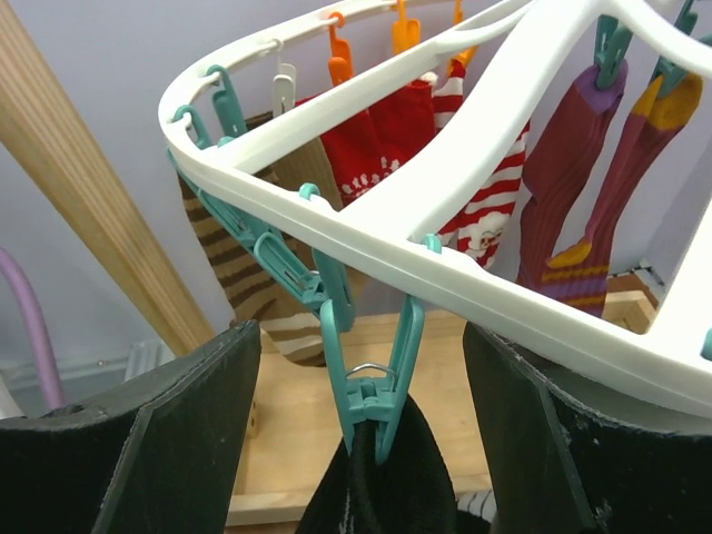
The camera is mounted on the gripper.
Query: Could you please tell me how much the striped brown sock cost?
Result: Sorry, the photo can't show that.
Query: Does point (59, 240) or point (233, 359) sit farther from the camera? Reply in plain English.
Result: Probably point (59, 240).
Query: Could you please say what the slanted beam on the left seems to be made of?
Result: It seems to be made of light-coloured wood.
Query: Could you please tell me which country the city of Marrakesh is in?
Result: Marrakesh is in Morocco.
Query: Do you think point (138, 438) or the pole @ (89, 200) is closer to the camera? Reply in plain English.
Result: Point (138, 438), by the look of it.
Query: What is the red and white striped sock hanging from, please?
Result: A white hanging rack with clips.
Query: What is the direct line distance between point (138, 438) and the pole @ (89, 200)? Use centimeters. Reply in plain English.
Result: Just about 23.6 centimetres.
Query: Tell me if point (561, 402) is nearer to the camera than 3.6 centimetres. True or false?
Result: False.
